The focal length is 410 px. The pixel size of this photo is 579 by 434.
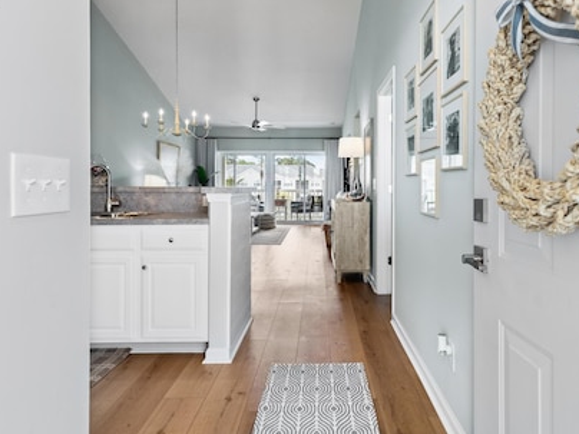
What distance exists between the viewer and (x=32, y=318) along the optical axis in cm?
88

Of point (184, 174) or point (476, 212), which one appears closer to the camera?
point (476, 212)

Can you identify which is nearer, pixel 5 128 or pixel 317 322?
pixel 5 128

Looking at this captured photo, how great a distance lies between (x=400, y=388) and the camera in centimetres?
222

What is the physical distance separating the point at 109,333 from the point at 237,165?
956 centimetres

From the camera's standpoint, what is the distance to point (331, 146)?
37.2 feet

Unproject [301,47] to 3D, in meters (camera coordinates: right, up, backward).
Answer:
(0.22, 2.94, -6.95)

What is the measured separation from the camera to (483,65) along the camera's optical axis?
1140 mm

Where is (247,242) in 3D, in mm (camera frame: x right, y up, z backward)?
(-311, -189, -3204)

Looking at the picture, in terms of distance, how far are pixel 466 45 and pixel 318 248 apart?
5750 millimetres

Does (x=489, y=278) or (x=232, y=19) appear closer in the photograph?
(x=489, y=278)

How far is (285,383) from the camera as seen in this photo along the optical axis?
2.33 m

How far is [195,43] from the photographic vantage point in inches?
275

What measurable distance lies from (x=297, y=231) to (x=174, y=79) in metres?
4.26

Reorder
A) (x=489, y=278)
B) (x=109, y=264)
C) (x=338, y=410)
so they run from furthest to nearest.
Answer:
(x=109, y=264) > (x=338, y=410) > (x=489, y=278)

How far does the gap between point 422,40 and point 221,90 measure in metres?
7.17

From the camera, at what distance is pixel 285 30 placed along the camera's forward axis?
255 inches

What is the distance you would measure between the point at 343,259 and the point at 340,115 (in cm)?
626

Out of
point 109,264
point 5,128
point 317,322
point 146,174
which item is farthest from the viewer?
point 146,174

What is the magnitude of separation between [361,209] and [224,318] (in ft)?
7.72

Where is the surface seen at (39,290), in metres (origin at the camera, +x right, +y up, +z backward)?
(-0.50, -0.15, -0.89)

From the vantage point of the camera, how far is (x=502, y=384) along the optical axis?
3.50 feet

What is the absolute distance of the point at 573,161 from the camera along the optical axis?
66 centimetres
